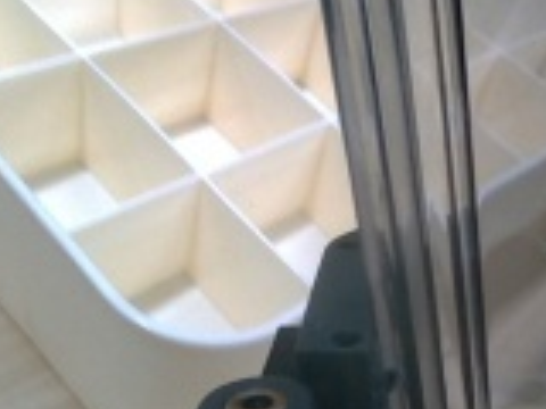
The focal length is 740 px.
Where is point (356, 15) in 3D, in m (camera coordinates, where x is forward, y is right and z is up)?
(0.070, 0.008, 0.018)

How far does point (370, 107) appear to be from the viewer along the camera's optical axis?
7.2cm

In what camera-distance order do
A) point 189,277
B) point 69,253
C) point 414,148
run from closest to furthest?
point 414,148 → point 69,253 → point 189,277

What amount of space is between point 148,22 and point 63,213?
0.099 meters

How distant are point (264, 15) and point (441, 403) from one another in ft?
0.818

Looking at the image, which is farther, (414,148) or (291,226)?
(291,226)

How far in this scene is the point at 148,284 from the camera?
253mm

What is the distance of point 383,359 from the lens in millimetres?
79

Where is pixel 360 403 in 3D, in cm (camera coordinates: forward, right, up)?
(7.5, 0.9, -2.0)

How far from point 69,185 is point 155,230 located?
0.204 feet

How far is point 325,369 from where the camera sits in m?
0.076

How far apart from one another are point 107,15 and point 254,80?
88 millimetres

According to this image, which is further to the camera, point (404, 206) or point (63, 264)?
point (63, 264)

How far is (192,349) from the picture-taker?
0.164m

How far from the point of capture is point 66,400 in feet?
0.764

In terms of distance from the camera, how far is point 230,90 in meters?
0.303

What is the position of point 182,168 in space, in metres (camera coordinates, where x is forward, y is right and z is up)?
(0.244, -0.027, 0.011)

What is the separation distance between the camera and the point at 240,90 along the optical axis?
0.298 meters

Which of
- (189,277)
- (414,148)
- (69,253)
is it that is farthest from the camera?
(189,277)

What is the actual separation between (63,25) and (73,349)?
170 mm

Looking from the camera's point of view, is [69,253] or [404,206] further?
[69,253]

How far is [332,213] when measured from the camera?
0.284m

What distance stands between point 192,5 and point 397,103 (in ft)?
0.805
